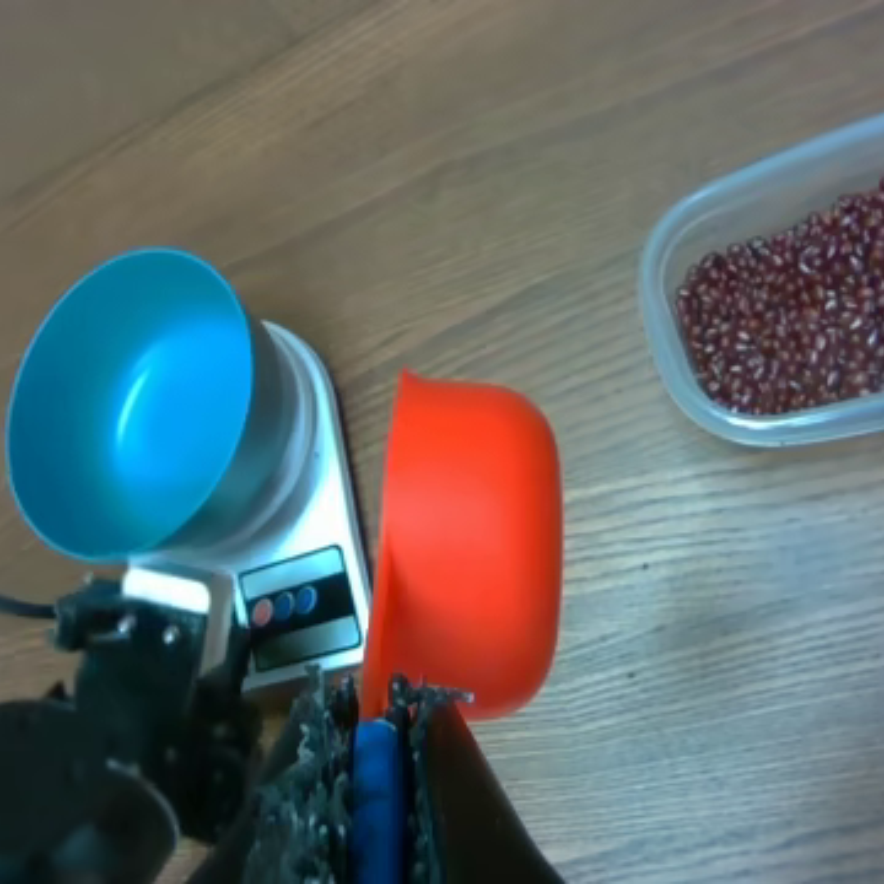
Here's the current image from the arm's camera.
What's the minimum gripper opening that fits around the round blue bowl? Give it in meters. Digits only. 0.163
Depth reading at the round blue bowl? Give it in meters. Digits only. 0.483
What's the camera depth reading for the orange scoop? Give it in meters. Digits only. 0.114
